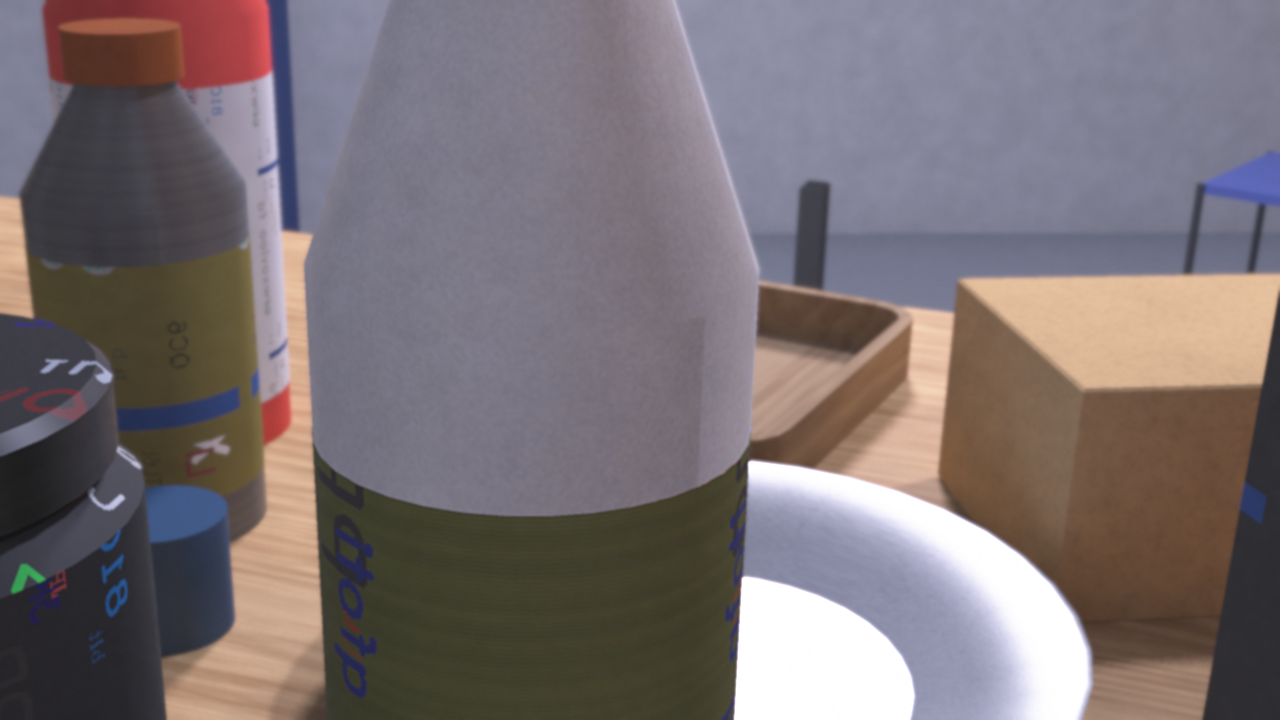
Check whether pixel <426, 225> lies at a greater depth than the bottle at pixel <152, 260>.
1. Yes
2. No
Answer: 2. No
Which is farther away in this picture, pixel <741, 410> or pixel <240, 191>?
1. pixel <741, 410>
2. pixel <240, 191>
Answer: 2. pixel <240, 191>
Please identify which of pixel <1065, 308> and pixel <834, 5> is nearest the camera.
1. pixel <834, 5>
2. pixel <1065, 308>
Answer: 2. pixel <1065, 308>
